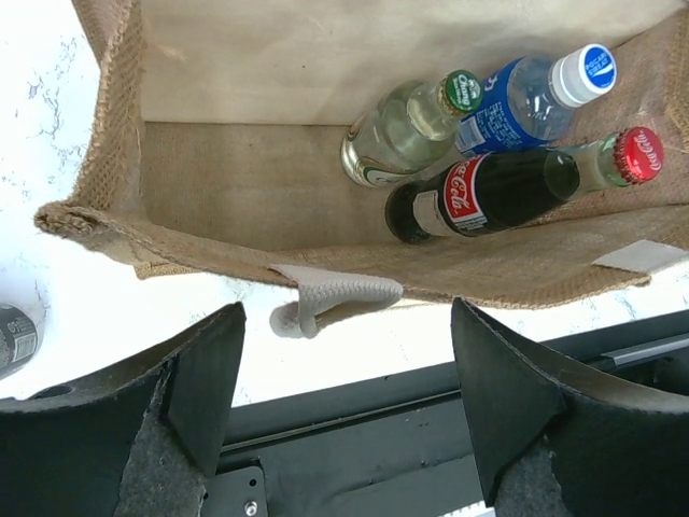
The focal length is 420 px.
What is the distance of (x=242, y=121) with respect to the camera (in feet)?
1.21

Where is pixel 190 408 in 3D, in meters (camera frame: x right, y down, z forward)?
(-0.038, 0.035, 0.098)

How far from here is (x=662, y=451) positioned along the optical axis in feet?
0.17

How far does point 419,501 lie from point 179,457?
398mm

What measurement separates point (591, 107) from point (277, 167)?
0.25 meters

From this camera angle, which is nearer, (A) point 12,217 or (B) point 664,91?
(B) point 664,91

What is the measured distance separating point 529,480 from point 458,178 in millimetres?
246

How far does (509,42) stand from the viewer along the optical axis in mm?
281

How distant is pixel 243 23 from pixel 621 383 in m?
0.27

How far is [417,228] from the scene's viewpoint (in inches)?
14.84

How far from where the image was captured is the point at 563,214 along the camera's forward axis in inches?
12.24

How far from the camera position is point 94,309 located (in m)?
0.34

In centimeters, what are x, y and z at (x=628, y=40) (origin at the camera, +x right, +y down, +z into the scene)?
(17.1, -13.5, 25.7)

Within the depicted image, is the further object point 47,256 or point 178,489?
point 47,256

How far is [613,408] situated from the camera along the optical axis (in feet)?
0.19

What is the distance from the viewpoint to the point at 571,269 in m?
0.22

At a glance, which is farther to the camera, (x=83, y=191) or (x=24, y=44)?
(x=24, y=44)
